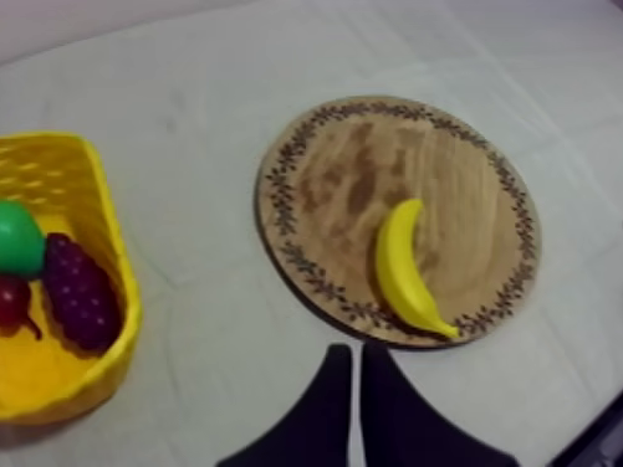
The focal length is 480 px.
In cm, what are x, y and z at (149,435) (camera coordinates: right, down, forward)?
(-13.6, 16.5, 35.7)

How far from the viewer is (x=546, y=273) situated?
48.2 centimetres

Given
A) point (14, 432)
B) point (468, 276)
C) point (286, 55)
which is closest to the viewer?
point (14, 432)

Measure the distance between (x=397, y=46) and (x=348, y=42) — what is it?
0.074 m

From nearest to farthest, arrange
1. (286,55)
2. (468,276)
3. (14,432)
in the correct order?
(14,432) < (468,276) < (286,55)

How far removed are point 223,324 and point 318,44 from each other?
0.427m

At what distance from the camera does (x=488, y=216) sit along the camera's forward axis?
1.668 ft

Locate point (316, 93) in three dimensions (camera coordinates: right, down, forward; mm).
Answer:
(5, -176, 590)

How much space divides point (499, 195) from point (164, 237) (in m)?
0.371

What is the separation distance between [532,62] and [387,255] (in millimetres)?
499

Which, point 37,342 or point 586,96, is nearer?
point 37,342

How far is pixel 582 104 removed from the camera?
0.663 meters

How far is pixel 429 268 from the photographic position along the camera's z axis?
463 millimetres

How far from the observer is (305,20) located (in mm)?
674

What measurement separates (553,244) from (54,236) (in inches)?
20.52

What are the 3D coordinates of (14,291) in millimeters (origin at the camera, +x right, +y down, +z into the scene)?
(-257, 49, 355)

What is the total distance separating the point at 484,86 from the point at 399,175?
9.60 inches

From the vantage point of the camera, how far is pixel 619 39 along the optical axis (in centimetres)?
82.9

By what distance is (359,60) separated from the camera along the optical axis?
0.638m

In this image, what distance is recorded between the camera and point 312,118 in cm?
55.9

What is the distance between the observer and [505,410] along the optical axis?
395mm

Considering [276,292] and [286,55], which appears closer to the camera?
[276,292]

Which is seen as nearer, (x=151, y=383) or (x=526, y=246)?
(x=151, y=383)
